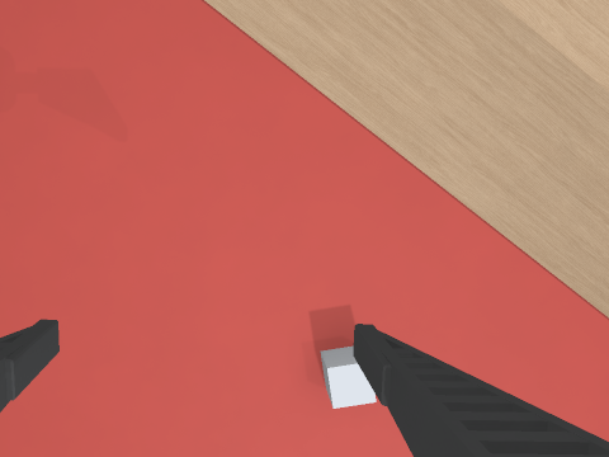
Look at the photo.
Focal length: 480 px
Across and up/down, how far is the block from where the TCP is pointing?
Right 97 millimetres; down 116 millimetres

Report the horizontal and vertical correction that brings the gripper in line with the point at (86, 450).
Left 128 millimetres; down 203 millimetres

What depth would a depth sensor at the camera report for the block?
About 384 millimetres

